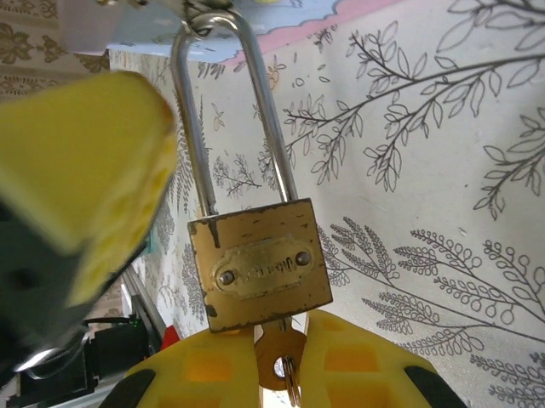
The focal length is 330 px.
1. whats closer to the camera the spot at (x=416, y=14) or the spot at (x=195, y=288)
spot at (x=416, y=14)
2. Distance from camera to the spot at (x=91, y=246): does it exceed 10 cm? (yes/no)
no
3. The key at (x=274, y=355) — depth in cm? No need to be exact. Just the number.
8
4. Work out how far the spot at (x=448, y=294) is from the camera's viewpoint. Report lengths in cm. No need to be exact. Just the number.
8
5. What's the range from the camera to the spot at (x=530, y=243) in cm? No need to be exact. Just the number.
6
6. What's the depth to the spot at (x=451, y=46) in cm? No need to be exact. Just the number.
7
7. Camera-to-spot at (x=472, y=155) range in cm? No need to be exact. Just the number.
7
